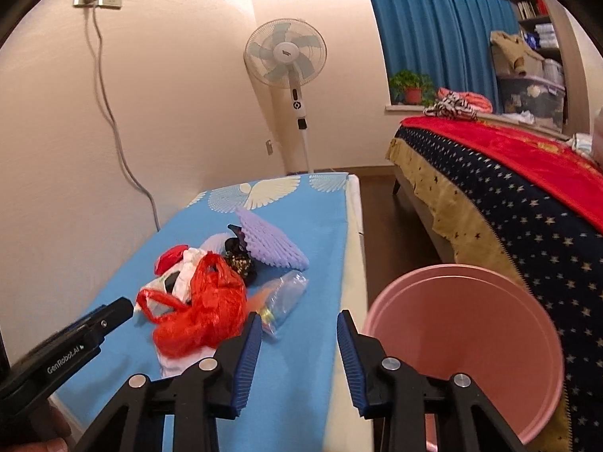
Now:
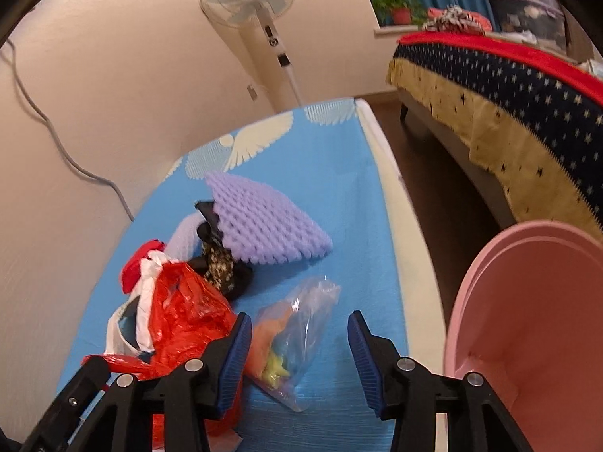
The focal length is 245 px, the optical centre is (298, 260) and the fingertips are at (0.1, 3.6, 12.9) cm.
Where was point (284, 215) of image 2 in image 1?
[283, 242]
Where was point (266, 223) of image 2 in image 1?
[272, 243]
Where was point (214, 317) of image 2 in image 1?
[235, 285]
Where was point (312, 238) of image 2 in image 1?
[297, 257]
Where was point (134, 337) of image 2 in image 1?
[170, 295]
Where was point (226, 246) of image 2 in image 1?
[249, 249]
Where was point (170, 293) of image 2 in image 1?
[207, 269]
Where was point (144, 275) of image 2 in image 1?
[186, 259]
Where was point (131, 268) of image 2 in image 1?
[169, 256]
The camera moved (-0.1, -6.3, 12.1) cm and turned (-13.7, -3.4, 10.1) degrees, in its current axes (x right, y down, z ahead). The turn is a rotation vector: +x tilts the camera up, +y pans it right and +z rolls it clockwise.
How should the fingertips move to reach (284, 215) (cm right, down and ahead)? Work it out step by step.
In image 1: (283, 242)
Lens distortion: small
Corrected for the turn = (283, 242) rotated by (13.7, 3.4, -10.1) degrees = (289, 183)
Parallax in y = 183 − 215 = -32 px
Pixels from centre = 183 − 260 = -77 px
Depth = (focal length × move down − pixels from centre × move ahead) / parallax = (245 × (-6.3) − (-77) × 12.1) / (-32) = (-1543.5 − (-931.7)) / (-32) = -611.8 / (-32) = 19.1 cm
Right of the camera = (x − centre x) × depth / focal length = (284 − 298) × 19.1 / 245 = -1.1 cm
Down from the camera = (y − centre y) × depth / focal length = (215 − 260) × 19.1 / 245 = -3.5 cm
Offset = (right, down, depth) − fingertips = (-1.1, -3.5, 19.1) − (0.1, 3.6, 12.9) = (-1.2, -7.1, 6.2) cm
Between the fingers? no
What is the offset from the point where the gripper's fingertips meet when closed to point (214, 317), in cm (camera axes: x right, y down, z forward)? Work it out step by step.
In image 1: (235, 285)
Lens distortion: small
Corrected for the turn = (235, 285) rotated by (13.7, 3.4, -10.1) degrees = (250, 236)
Parallax in y = 236 − 317 = -81 px
Pixels from centre = 236 − 260 = -24 px
Depth = (focal length × move down − pixels from centre × move ahead) / parallax = (245 × (-6.3) − (-24) × 12.1) / (-81) = (-1543.5 − (-290.4)) / (-81) = -1253.1 / (-81) = 15.5 cm
Right of the camera ≈ -5.6 cm
Down from the camera ≈ 3.8 cm
Offset = (right, down, depth) − fingertips = (-5.6, 3.8, 15.5) − (0.1, 3.6, 12.9) = (-5.7, 0.2, 2.6) cm
Between the fingers? no
